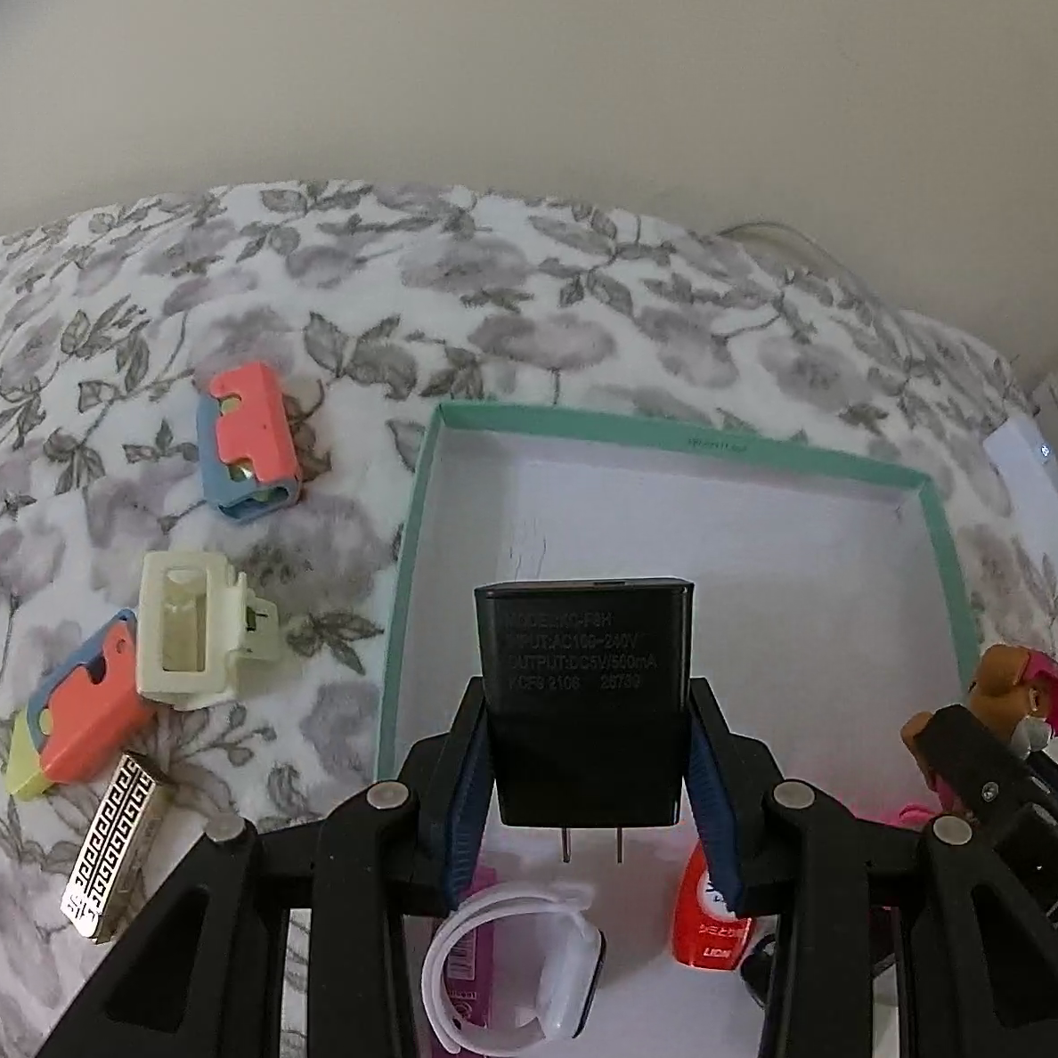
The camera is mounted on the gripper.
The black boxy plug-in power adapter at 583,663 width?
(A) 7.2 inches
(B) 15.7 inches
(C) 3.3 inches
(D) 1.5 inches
D
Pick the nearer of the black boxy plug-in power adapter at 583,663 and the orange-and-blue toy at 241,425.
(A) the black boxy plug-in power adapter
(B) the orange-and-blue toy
A
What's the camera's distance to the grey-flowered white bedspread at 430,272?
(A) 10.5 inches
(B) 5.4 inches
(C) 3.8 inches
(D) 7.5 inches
A
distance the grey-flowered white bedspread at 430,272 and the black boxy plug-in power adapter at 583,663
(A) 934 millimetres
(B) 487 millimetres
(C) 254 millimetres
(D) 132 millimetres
C
